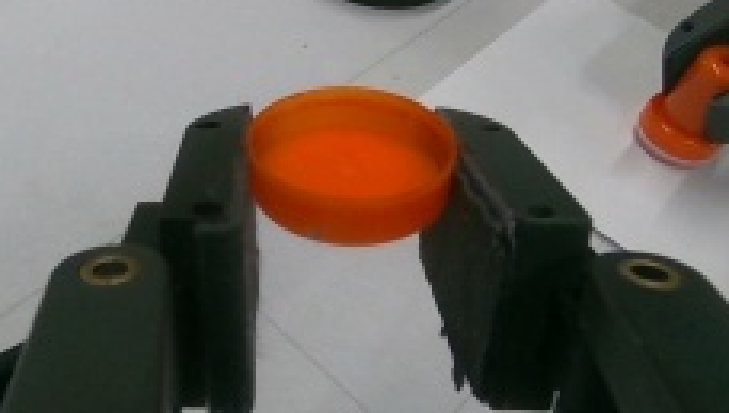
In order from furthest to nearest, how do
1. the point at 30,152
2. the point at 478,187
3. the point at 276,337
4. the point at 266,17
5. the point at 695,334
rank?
the point at 266,17, the point at 30,152, the point at 276,337, the point at 478,187, the point at 695,334

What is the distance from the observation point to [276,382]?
162mm

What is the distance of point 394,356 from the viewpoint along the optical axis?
172mm

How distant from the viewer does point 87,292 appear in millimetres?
71

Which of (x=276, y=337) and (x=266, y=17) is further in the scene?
(x=266, y=17)

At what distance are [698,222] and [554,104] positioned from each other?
0.190 ft

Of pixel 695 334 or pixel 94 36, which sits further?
pixel 94 36

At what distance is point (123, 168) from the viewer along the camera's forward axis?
192 mm

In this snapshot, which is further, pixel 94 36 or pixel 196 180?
pixel 94 36

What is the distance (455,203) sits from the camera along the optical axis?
3.99 inches

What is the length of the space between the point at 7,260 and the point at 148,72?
7.8 centimetres

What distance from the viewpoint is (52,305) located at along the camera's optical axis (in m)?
0.069

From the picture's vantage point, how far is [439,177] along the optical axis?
101mm

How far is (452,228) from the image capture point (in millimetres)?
104

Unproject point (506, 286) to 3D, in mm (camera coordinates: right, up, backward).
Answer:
(17, -10, -87)

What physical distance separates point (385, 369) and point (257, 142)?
8.3 cm

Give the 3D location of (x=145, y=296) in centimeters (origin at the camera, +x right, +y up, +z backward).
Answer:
(-2.3, -0.9, -7.1)

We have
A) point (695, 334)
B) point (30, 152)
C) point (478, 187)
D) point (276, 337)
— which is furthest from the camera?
point (30, 152)

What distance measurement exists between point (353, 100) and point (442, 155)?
1.7cm

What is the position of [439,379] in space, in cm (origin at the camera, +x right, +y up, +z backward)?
(1.8, -4.2, -17.1)

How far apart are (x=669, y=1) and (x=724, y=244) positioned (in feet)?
0.396

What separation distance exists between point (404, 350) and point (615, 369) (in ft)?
0.342

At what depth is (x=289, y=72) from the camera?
0.228 metres
